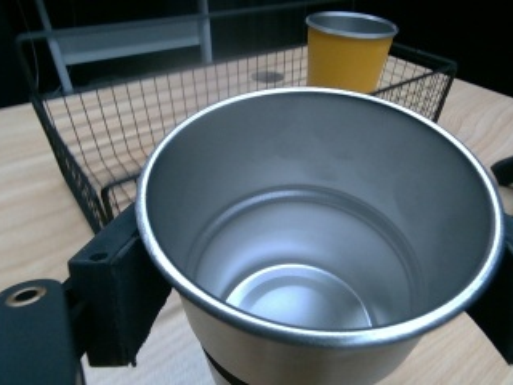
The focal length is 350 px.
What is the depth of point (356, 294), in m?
0.129
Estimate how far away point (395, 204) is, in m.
0.100
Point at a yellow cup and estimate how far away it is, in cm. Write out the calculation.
Position in the image: (350, 36)
Edge pixels: (308, 46), (387, 56)
Apparent span = √((387 - 308)² + (56 - 46)²) = 80 px
Physical span ≈ 7.2 cm
Depth = focal length × physical span / apparent span = 350 × 7.2 / 80 = 31.5 cm
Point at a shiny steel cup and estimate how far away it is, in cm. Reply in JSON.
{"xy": [319, 210], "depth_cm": 12.4}
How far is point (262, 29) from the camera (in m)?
2.247
